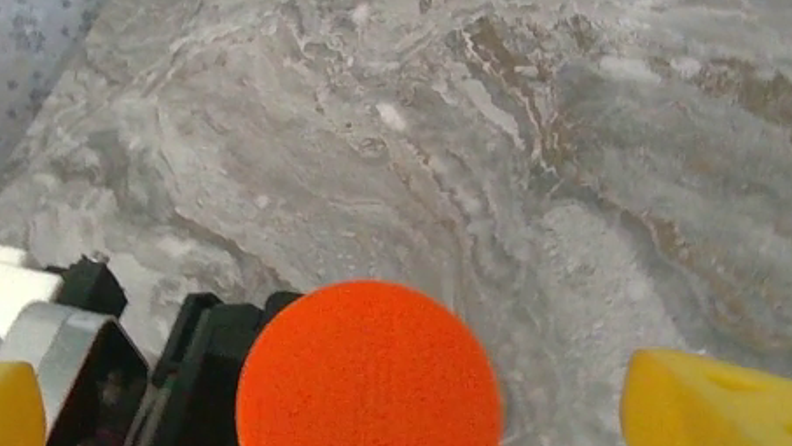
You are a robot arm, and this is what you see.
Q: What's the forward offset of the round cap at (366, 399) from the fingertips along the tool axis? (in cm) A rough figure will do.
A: 2 centimeters
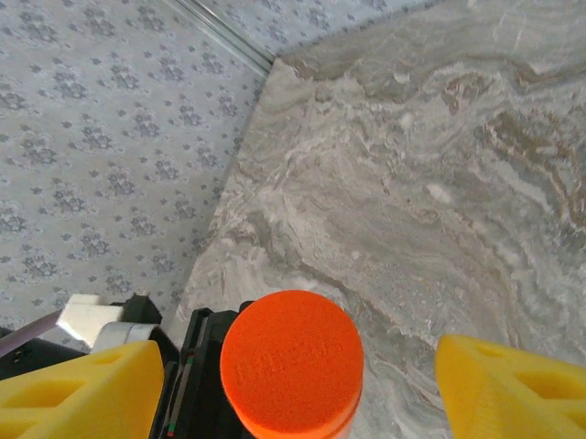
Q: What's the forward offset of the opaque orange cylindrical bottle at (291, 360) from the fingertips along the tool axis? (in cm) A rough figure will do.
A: 2 centimeters
